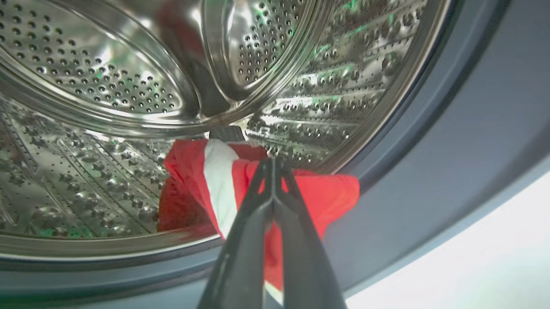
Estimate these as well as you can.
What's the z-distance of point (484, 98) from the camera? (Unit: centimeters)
About 12.2 cm.
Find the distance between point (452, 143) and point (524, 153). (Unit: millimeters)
About 35 mm.
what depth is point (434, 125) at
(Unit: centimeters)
About 14.5 cm.
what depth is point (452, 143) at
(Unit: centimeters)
About 13.8 cm.
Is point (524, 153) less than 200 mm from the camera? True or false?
True.
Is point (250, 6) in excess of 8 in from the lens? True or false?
True.
